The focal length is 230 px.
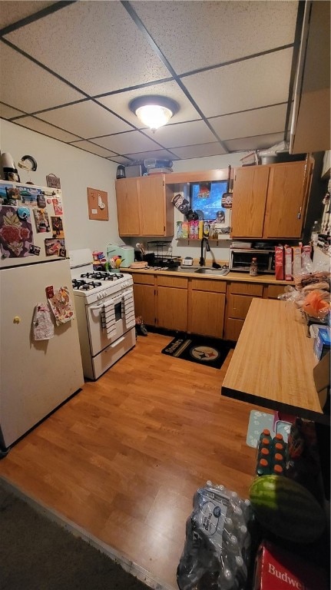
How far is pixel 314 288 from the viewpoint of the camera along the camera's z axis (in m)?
1.40

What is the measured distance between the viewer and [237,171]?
8.91 feet

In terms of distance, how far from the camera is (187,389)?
220cm

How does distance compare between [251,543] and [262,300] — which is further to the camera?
[262,300]

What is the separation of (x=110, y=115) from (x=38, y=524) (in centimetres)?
278

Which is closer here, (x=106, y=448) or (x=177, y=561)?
(x=177, y=561)

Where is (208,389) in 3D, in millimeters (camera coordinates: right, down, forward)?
(407, 890, 2203)

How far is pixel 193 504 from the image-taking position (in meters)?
1.14

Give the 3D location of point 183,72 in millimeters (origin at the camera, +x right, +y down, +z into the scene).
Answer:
(105, -1323, 1386)

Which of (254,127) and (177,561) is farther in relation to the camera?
(254,127)

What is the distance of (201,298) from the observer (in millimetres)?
2945

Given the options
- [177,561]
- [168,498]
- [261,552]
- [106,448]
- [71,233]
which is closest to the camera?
[261,552]

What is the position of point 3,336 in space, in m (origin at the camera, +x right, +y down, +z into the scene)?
(-1.04, 0.26, 1.49)

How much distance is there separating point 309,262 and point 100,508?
2.60 meters

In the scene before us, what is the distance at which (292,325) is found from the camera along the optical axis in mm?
1352

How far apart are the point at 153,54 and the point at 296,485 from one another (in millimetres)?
2131

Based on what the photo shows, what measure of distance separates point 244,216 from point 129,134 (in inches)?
60.7

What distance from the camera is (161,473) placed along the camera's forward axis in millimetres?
1460

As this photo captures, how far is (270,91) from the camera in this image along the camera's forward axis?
1.57 meters

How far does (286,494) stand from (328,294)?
0.94 m

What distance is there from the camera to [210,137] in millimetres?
2422

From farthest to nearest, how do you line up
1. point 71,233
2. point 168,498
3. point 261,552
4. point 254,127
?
point 71,233 → point 254,127 → point 168,498 → point 261,552

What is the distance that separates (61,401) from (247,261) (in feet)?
8.16
